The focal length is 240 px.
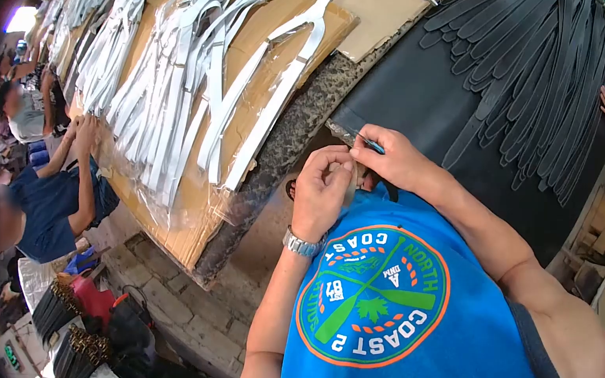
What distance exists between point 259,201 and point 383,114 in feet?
1.135

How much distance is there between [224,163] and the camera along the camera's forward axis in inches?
20.96

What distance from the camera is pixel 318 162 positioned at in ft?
1.072

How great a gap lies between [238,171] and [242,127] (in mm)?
96

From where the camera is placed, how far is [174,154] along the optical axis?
0.548m

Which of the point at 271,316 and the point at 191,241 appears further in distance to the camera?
the point at 191,241

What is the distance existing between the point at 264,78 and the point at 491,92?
509 mm

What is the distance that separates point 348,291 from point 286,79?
15.96 inches

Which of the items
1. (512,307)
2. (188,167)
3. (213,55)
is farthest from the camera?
(188,167)

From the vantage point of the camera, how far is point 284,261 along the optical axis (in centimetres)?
32.3

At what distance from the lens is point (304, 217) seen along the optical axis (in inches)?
12.49

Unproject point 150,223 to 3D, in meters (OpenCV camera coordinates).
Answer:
(-0.468, 0.096, 0.625)

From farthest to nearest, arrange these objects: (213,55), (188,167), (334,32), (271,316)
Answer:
(188,167) → (213,55) → (334,32) → (271,316)

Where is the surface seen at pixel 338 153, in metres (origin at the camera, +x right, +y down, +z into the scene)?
(0.050, -0.051, 0.341)

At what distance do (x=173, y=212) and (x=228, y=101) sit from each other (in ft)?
1.106

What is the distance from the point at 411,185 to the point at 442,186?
4.2 centimetres

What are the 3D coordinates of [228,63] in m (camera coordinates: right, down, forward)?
(-0.175, -0.282, 0.475)

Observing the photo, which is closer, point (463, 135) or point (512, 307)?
point (512, 307)

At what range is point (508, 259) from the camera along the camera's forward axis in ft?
0.769

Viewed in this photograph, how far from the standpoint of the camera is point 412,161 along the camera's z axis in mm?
286

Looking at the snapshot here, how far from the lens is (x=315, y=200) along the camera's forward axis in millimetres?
315

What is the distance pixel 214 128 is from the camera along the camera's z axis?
0.512 m
